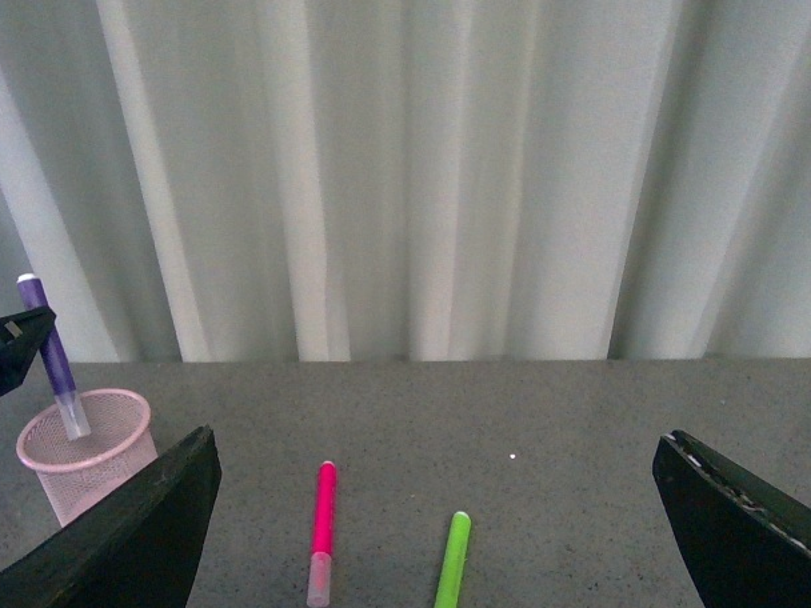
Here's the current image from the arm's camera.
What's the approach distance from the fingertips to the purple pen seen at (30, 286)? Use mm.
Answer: 256
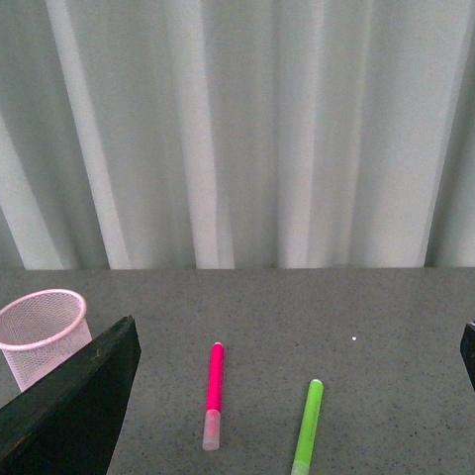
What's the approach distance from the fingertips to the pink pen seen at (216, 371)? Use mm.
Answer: 233
